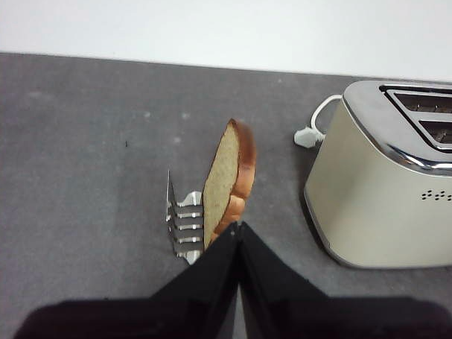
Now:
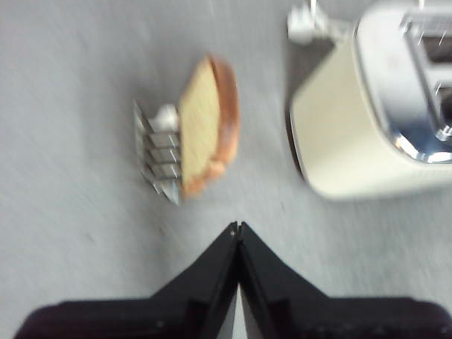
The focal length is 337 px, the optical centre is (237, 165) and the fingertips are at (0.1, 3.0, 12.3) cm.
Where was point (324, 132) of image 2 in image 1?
[336, 185]
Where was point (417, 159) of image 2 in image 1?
[423, 170]
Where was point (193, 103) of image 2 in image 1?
[216, 163]
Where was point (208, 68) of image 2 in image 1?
[230, 127]
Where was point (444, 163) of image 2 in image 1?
[451, 170]
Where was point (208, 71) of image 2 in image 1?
[230, 129]
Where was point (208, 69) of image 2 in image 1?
[230, 128]
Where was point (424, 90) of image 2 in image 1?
[410, 123]
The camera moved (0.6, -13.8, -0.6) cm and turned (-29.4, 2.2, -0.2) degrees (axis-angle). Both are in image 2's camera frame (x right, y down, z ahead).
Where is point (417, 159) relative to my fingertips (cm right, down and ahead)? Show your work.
Match in image 1: (423, 170)
Lens distortion: small
With the camera's turn undone = (423, 170) rotated by (29.4, -2.2, 0.2) degrees = (430, -16)
Parallax in y = -16 - 159 = -175 px
Pixels from centre = -16 - 165 = -181 px
Depth = (focal length * move down - pixels from centre * move ahead) / parallax = (337 * (-13.8) - (-181) * (-0.6)) / (-175) = (-4650.6 - 108.6) / (-175) = -4759.2 / (-175) = 27.2 cm
Right of the camera ~ 14.4 cm
Down from the camera ~ -0.4 cm
Offset = (right, down, depth) - fingertips = (14.4, -0.4, 27.2) - (0.1, 3.0, 12.3) = (14.3, -3.4, 14.9) cm
Between the fingers? no
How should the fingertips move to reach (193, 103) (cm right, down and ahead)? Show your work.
Match in image 1: (216, 163)
Lens distortion: small
With the camera's turn undone = (216, 163) rotated by (29.4, -2.2, 0.2) degrees = (199, -28)
Parallax in y = -28 - 103 = -131 px
Pixels from centre = -28 - 165 = -193 px
Depth = (focal length * move down - pixels from centre * move ahead) / parallax = (337 * (-13.8) - (-193) * (-0.6)) / (-131) = (-4650.6 - 115.8) / (-131) = -4766.4 / (-131) = 36.4 cm
Right of the camera = (x - centre x) * depth / focal length = (193 - 237) * 36.4 / 337 = -4.8 cm
Down from the camera = (y - centre y) * depth / focal length = (103 - 165) * 36.4 / 337 = -6.7 cm
Offset = (right, down, depth) - fingertips = (-4.8, -6.7, 36.4) - (0.1, 3.0, 12.3) = (-4.9, -9.7, 24.1) cm
Between the fingers? no
